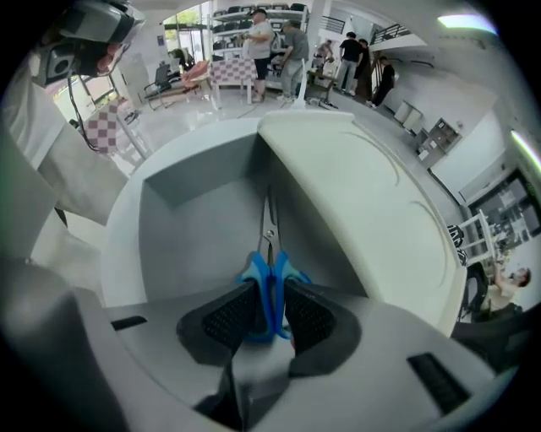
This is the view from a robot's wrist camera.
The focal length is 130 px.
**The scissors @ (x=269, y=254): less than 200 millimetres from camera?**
yep

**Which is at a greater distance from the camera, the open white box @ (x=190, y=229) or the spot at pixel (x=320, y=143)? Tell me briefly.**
The open white box @ (x=190, y=229).

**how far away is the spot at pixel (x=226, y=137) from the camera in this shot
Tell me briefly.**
About 209 millimetres.

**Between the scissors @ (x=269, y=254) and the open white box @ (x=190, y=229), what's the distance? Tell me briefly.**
The distance is about 88 millimetres.

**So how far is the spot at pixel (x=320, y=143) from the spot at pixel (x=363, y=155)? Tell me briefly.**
My estimate is 45 millimetres.

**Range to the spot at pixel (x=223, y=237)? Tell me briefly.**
125 millimetres from the camera.

